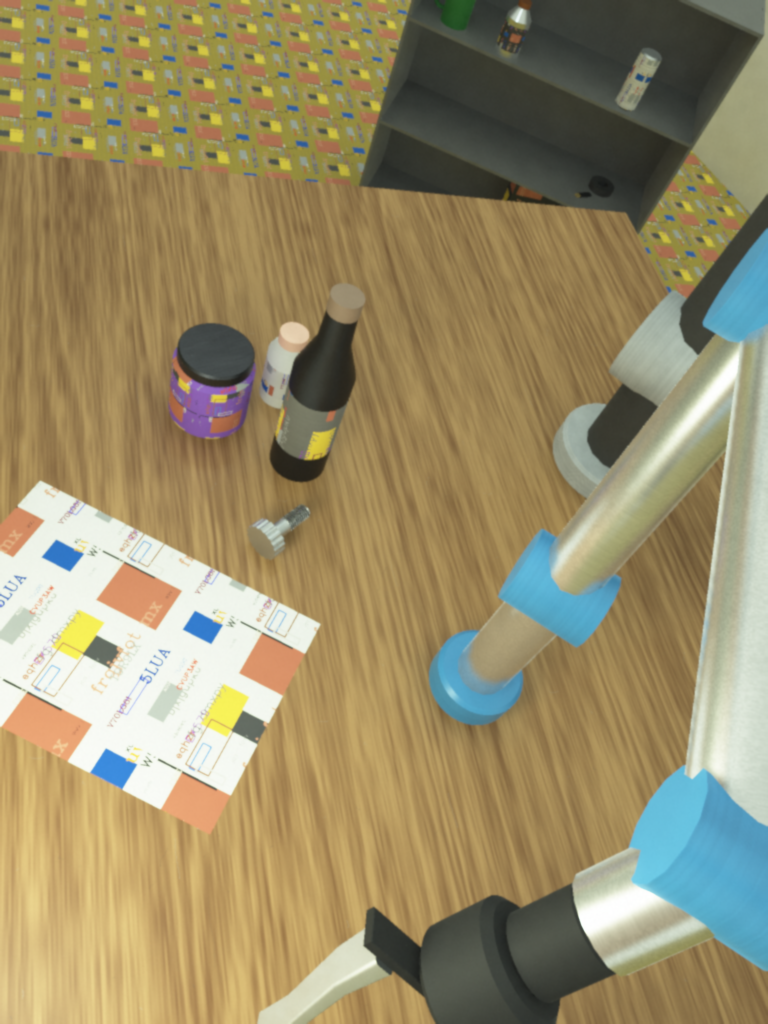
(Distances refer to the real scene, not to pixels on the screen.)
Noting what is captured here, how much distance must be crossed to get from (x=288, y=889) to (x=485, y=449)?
51.9cm

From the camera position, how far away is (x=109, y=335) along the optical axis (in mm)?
905

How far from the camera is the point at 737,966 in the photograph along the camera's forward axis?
0.71m

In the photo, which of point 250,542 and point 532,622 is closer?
point 532,622

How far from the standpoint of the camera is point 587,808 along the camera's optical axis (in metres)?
0.75

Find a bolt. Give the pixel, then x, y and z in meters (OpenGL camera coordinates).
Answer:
(273, 534), at (-0.104, -0.021, -0.780)

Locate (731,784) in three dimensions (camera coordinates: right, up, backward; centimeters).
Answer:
(15.6, -12.3, -37.5)

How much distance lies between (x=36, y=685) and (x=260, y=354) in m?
0.44

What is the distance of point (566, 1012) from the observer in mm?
655

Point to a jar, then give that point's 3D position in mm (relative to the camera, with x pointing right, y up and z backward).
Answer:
(211,380), at (-164, 125, -790)

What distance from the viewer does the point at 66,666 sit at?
0.70m

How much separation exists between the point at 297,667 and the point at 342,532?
15.6 centimetres

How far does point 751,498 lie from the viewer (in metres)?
0.41

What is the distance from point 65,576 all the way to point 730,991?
67.1 centimetres

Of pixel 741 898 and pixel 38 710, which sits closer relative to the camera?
pixel 741 898

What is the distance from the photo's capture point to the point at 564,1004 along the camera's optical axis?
65.8 centimetres

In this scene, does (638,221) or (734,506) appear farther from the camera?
(638,221)

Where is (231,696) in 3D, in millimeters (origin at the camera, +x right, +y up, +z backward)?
(-132, -160, -721)

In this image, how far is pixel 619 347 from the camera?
44.57 inches
